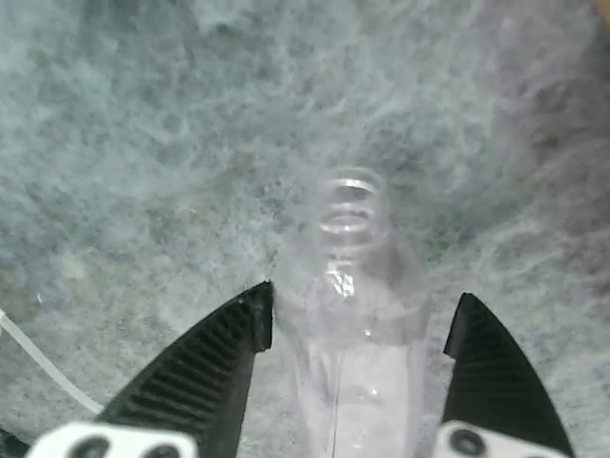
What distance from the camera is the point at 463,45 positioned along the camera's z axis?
9.6 cm

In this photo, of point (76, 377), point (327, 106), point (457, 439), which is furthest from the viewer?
point (76, 377)

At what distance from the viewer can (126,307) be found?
152 millimetres

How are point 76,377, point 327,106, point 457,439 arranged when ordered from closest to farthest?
point 457,439 → point 327,106 → point 76,377

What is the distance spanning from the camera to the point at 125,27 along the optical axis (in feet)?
0.327

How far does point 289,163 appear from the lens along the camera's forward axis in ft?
0.380

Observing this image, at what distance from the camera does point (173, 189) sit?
123 millimetres

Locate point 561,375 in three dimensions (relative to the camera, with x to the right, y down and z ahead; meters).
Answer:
(0.090, 0.053, 0.156)

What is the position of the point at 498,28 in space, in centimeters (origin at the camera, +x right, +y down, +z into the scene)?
(4.0, -4.4, 9.4)

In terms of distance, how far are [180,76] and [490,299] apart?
0.112 m

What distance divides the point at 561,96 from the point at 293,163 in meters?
0.067

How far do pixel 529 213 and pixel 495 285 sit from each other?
1.06 inches

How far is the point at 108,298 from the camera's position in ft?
0.491

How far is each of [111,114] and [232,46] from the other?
0.037m

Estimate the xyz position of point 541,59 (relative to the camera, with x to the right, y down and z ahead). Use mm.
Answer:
(51, -38, 97)

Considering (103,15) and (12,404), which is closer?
(103,15)

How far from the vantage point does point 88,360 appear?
169 millimetres

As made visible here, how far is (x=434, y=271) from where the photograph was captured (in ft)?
0.434

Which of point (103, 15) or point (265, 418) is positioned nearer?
point (103, 15)

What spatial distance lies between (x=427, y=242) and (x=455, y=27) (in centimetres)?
5.8

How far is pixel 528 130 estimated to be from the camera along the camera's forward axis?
0.106 meters

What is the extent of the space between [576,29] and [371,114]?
0.154 feet

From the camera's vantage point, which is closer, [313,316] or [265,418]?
[313,316]
